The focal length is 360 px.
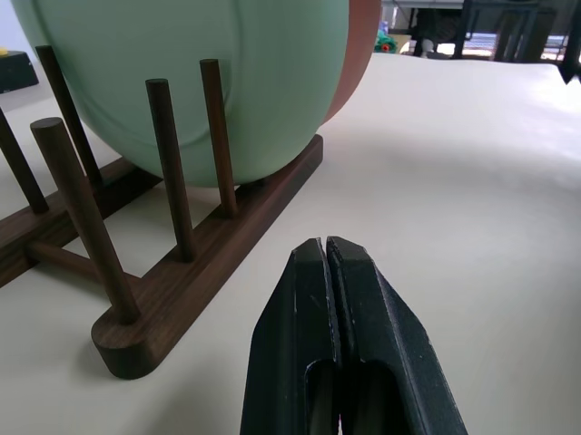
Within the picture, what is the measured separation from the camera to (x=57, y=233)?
201 millimetres

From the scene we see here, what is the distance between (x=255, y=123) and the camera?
173 mm

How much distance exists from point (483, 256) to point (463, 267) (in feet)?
0.059

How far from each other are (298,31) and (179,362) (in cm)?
14.5

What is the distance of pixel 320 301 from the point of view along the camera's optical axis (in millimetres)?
69

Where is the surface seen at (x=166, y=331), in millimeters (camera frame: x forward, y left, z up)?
(145, 50, -46)

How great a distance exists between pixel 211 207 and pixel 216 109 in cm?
8.5

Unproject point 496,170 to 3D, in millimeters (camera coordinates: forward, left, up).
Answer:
(276, -160, 37)

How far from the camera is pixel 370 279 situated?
7.4 centimetres

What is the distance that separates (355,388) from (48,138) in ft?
0.333

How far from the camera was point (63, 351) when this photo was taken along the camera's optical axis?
5.80 inches

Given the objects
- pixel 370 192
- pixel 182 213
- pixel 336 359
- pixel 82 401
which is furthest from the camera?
pixel 370 192

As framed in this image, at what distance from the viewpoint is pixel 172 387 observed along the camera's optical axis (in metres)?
0.135

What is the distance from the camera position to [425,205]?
0.778 feet

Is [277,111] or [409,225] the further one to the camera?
[409,225]

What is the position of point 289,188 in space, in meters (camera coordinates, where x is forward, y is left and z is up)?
(0.241, 0.001, 0.020)

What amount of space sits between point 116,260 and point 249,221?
8.1 centimetres

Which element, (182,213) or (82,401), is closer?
(82,401)

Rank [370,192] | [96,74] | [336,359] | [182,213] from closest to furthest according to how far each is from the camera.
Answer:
[336,359], [182,213], [96,74], [370,192]

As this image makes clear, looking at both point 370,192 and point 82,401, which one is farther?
point 370,192

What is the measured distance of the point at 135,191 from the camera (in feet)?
0.809

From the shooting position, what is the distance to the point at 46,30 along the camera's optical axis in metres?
0.192

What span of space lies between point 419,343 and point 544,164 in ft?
0.968
